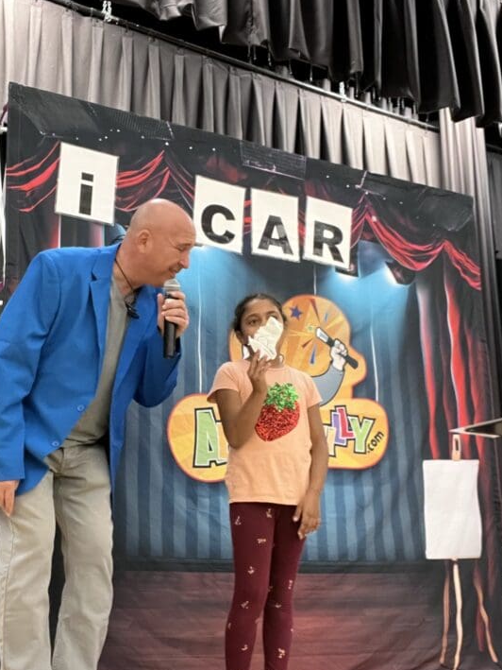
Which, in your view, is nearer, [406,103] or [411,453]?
[411,453]

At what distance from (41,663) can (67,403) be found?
2.24 feet

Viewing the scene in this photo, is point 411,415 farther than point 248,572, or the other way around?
point 411,415

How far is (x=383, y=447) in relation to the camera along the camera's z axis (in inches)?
141

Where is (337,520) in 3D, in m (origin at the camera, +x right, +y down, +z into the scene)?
(0.32, 0.69, 3.42)

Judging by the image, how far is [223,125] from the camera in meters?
6.21

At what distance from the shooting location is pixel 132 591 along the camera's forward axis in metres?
2.95

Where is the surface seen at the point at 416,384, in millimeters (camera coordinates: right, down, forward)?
(660, 197, 3714)

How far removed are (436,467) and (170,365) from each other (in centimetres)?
147

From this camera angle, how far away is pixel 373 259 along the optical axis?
12.3 feet

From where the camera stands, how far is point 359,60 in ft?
14.8

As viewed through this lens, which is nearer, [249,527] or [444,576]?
[249,527]

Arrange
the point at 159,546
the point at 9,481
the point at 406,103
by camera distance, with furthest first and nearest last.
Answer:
the point at 406,103 > the point at 159,546 > the point at 9,481

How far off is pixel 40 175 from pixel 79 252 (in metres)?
0.57

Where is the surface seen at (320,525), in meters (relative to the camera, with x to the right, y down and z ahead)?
(0.26, 0.70, 3.40)

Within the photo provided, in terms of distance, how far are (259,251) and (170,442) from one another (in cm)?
81

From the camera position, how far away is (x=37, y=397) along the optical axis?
2.46 metres

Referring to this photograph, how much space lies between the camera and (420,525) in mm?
3578

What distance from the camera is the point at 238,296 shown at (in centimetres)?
339

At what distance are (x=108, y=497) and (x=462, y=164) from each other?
5.06 metres

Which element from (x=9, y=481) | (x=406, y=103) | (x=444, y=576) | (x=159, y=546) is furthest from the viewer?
(x=406, y=103)

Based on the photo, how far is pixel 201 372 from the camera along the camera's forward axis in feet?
10.7

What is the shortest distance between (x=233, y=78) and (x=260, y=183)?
308 centimetres
